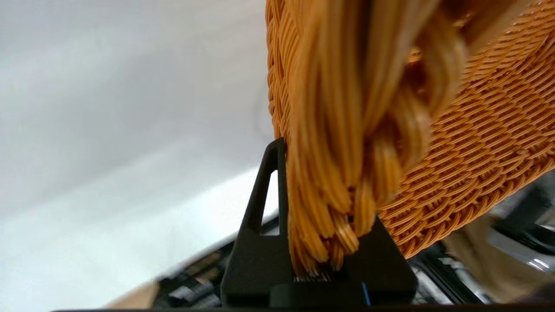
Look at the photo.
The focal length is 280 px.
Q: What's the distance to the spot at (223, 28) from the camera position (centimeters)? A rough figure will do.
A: About 19 cm.
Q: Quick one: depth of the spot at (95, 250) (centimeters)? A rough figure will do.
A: About 26 cm.
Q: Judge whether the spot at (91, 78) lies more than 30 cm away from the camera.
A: No.
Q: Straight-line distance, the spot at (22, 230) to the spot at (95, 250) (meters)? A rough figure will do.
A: About 0.06 m.
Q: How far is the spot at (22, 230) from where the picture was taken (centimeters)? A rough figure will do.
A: About 21 cm.
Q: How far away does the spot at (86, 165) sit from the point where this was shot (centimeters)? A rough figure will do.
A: About 20 cm.
